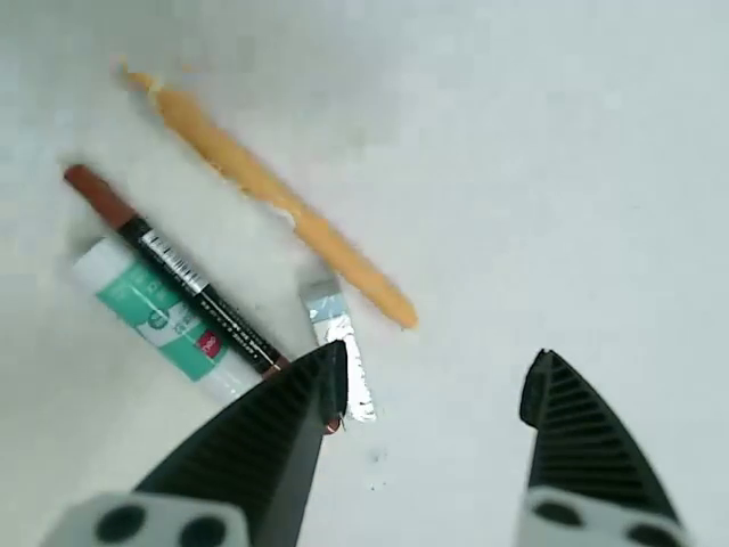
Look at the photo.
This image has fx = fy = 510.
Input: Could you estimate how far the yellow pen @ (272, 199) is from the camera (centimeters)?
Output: Depth: 20.0 centimeters.
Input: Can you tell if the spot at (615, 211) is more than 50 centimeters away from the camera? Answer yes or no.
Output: no
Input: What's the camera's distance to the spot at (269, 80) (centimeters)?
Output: I'd say 19.3 centimeters.
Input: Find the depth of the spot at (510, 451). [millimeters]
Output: About 258 millimeters from the camera.
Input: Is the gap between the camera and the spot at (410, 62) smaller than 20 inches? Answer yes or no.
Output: yes
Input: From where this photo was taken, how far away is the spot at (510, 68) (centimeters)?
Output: Around 20.9 centimeters.
